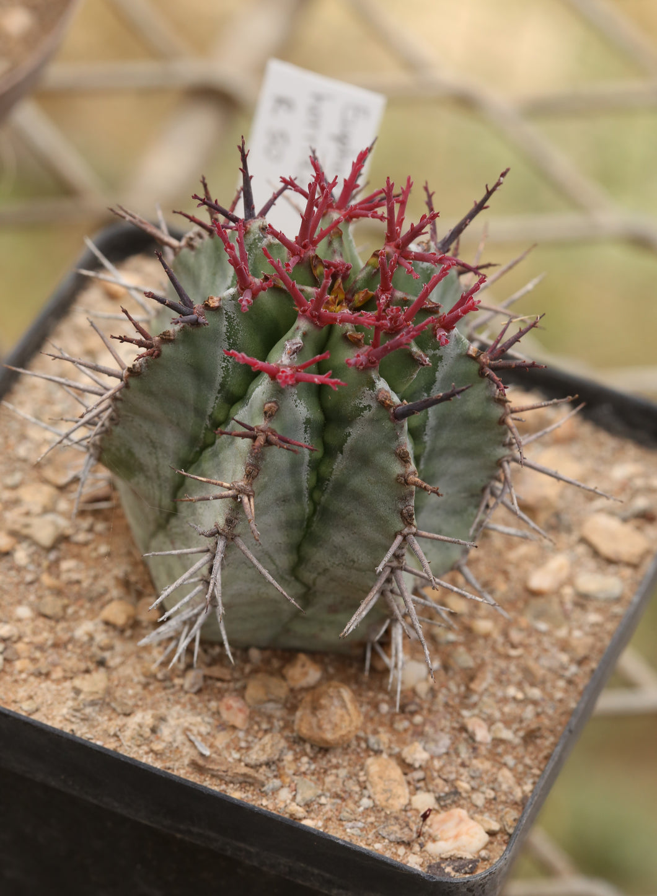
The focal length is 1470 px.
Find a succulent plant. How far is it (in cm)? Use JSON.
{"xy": [308, 423], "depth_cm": 19.4}
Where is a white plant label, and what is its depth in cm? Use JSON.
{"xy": [305, 129], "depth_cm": 25.5}
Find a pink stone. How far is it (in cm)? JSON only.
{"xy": [454, 834], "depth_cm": 21.1}
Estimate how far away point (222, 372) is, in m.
0.199
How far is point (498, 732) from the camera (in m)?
0.228
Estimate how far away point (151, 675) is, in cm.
22.5
